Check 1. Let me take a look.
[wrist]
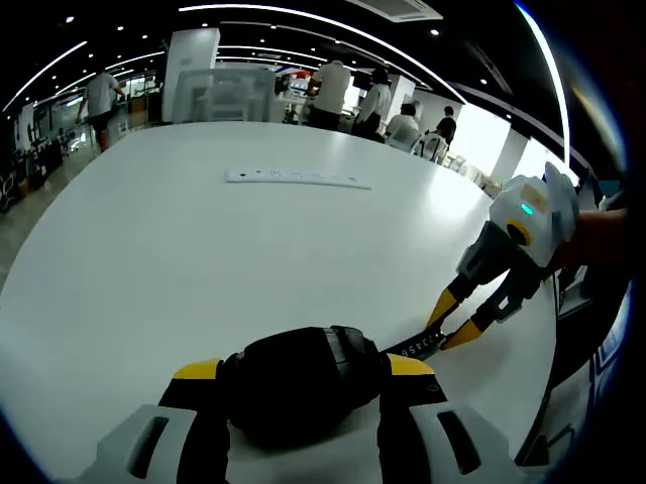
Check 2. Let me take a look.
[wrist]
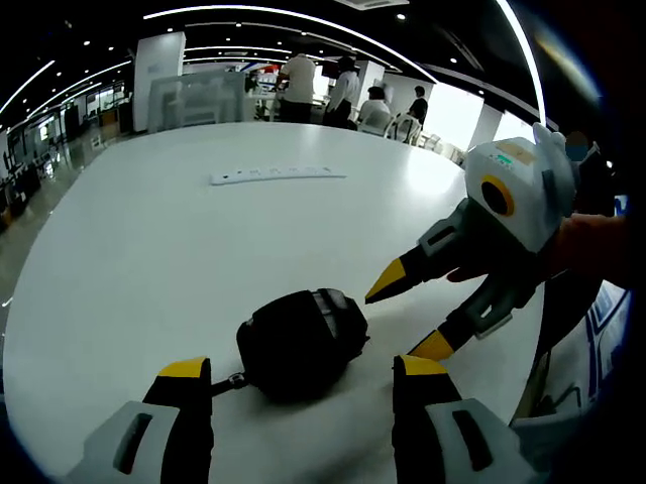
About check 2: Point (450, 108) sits 329.7cm from the camera.
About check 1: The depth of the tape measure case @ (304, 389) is 6.5cm.
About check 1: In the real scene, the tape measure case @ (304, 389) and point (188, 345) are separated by 11.9cm, point to point.
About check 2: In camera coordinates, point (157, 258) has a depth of 20.7cm.
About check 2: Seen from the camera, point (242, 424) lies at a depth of 11.9cm.
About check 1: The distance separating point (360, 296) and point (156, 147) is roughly 56.0cm.
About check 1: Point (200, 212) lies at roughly 24.8cm from the camera.
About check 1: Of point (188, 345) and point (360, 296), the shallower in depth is point (188, 345).
